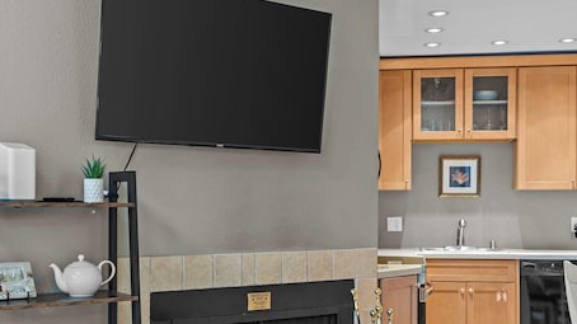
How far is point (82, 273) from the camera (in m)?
2.844
